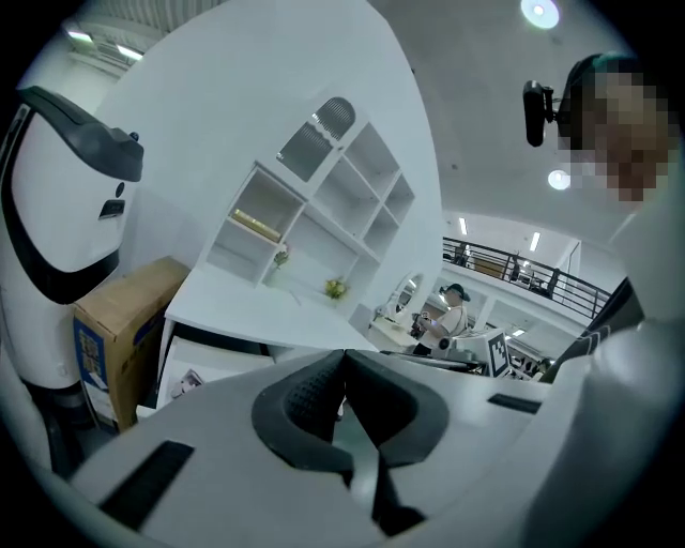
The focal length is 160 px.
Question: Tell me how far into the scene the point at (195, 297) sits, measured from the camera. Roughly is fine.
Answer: Its depth is about 0.41 metres.

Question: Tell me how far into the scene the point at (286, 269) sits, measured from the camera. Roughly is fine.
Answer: Its depth is about 1.07 metres.

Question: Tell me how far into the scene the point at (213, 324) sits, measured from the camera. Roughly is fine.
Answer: Its depth is about 0.37 metres.

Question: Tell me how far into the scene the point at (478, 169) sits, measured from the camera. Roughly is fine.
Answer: Its depth is about 3.55 metres.

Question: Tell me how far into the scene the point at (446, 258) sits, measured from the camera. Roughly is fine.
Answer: Its depth is about 4.82 metres.

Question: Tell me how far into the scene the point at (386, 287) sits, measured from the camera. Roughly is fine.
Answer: Its depth is about 1.82 metres.

